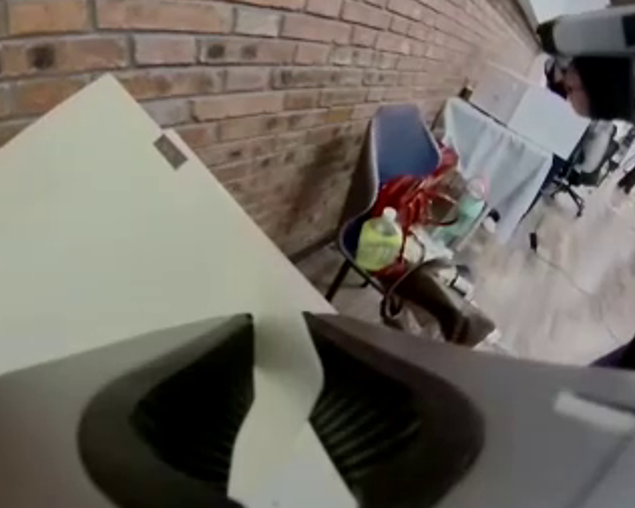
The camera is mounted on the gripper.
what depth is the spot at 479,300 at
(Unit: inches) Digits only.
61.3
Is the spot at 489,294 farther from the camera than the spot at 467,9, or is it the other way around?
spot at 489,294
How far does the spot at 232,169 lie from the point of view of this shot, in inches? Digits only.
27.3
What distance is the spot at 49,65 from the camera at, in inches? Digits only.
10.2
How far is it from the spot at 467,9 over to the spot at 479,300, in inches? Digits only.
54.1
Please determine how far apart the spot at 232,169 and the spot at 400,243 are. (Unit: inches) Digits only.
18.9
